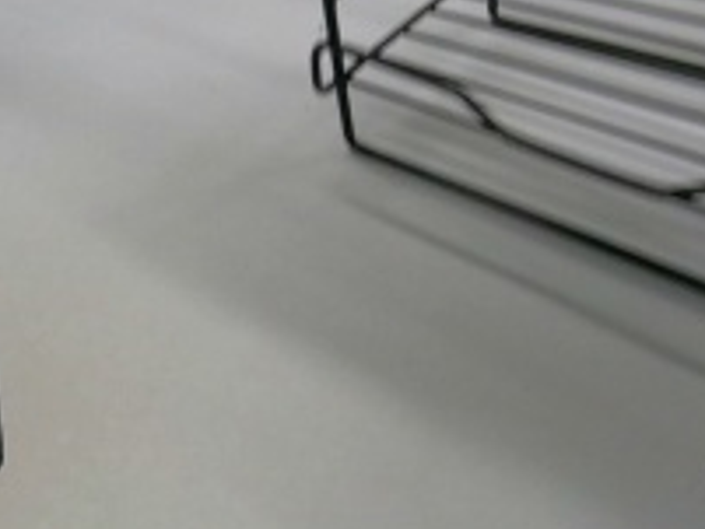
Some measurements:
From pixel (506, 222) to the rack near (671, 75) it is 106 mm.
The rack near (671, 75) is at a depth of 313 mm.
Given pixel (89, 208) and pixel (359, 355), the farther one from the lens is pixel (89, 208).
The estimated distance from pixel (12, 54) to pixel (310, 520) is 306 mm.
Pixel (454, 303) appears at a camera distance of 244 mm.
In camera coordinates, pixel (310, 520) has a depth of 198 mm.
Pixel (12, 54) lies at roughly 384 mm from the camera.
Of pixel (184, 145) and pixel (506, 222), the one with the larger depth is pixel (184, 145).
